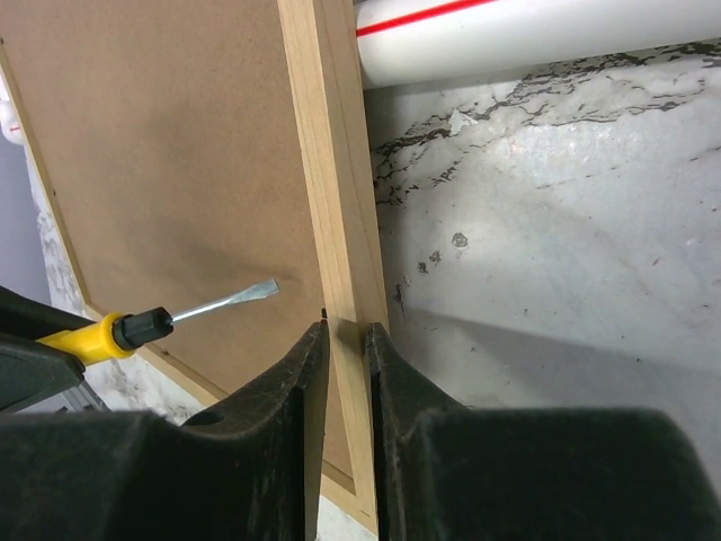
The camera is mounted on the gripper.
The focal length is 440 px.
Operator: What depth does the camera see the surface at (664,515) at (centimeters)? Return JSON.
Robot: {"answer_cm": 3.0}
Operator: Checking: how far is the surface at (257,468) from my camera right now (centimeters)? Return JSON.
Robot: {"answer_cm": 4.9}
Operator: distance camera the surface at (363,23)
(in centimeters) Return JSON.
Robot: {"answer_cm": 12.6}
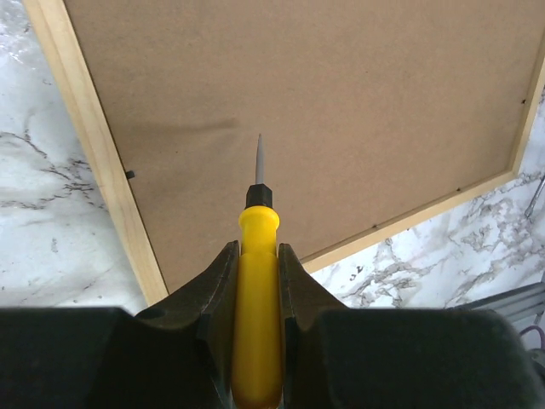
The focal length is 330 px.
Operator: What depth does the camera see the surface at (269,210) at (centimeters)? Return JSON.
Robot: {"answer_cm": 15.4}
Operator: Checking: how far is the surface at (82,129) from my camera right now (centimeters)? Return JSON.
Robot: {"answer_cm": 17.2}
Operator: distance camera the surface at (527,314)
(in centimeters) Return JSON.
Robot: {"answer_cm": 66.7}
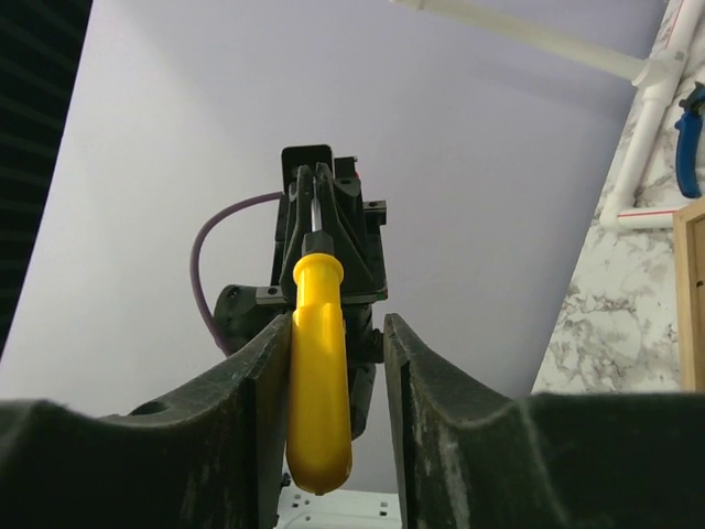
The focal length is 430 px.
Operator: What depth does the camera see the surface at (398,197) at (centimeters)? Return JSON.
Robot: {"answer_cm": 73.7}
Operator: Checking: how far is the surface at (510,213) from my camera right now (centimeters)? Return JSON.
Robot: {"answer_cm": 72.7}
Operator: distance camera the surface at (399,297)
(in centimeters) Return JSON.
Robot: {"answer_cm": 74.8}
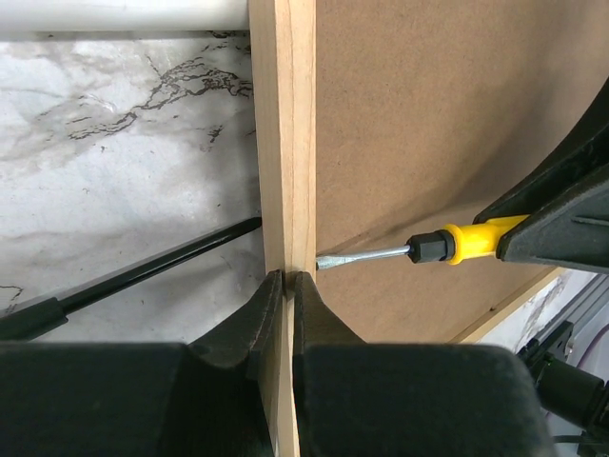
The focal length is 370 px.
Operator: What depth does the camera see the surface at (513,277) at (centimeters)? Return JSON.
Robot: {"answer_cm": 32.2}
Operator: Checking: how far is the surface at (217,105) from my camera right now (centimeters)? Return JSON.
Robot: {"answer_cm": 14.2}
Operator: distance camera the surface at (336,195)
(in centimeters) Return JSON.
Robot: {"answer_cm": 16.4}
